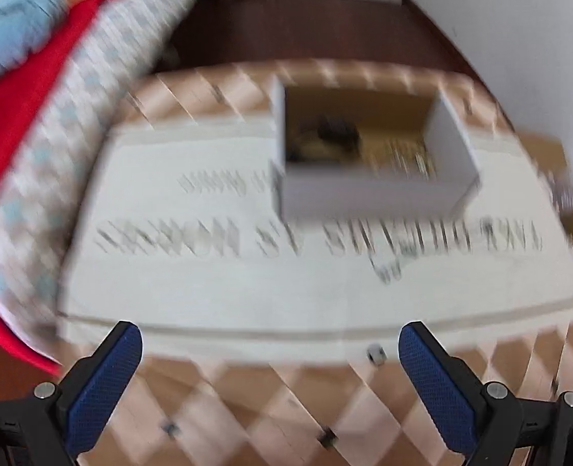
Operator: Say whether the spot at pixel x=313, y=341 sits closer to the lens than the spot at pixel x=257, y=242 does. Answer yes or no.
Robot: yes
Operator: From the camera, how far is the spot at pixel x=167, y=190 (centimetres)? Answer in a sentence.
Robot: It's about 30.2 cm away.
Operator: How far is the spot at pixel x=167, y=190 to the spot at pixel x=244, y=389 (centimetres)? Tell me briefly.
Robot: Best guess: 20.6 cm.
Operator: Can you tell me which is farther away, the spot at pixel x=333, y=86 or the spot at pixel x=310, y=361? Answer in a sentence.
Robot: The spot at pixel x=333, y=86 is further.
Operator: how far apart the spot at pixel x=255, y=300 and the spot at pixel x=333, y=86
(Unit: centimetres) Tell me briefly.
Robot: ~21.8 cm
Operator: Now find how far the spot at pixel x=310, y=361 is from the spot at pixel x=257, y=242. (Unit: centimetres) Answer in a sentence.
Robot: My estimate is 11.1 cm.
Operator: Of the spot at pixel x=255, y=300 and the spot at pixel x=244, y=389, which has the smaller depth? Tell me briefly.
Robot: Going with the spot at pixel x=244, y=389.
